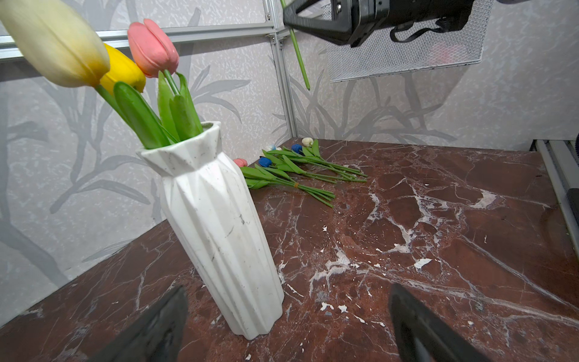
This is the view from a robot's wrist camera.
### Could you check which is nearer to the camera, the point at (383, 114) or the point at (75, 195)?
point at (75, 195)

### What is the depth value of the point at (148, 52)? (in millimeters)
174

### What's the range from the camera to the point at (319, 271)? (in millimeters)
318

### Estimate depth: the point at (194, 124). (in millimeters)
162

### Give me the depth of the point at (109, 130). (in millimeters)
467

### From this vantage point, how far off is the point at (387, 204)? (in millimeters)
416

